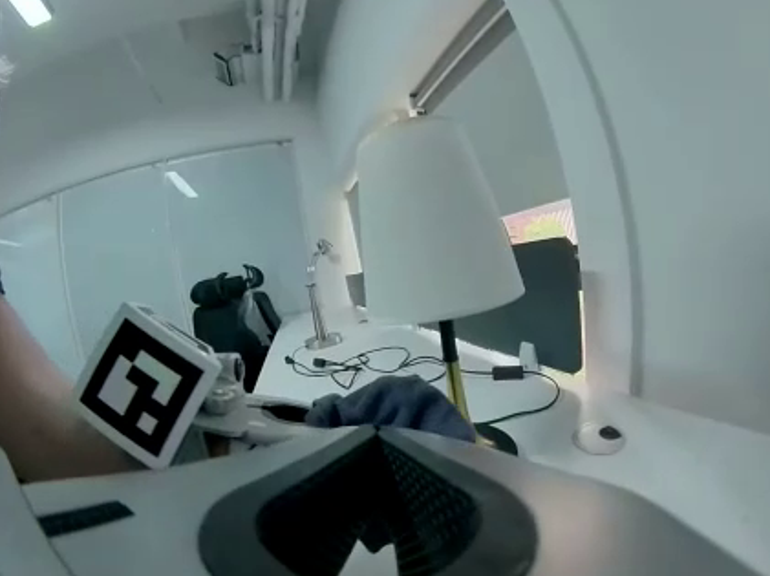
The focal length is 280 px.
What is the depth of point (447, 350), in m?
0.283
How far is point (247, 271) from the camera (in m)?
1.820
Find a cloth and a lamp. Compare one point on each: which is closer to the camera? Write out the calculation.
Cloth: pixel (394, 406), depth: about 17.7 cm
Lamp: pixel (434, 227), depth: about 21.2 cm
Comparison: 17.7 < 21.2
Closer to the camera: cloth
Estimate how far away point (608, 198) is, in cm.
36.8
